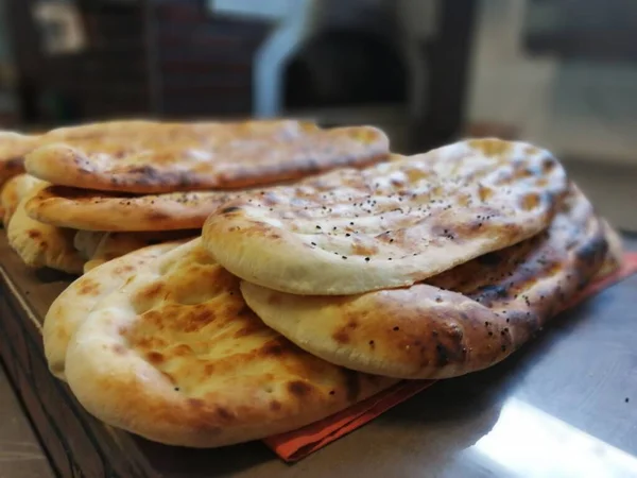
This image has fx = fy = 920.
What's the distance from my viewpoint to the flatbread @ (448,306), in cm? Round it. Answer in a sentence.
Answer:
The estimated depth of the flatbread @ (448,306) from the camera is 63 cm.
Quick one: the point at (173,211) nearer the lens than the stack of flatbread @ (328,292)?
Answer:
no
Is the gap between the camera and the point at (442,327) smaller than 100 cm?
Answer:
yes
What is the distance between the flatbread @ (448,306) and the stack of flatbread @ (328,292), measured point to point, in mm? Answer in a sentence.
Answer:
Between the flatbread @ (448,306) and the stack of flatbread @ (328,292), the distance is 86 mm.
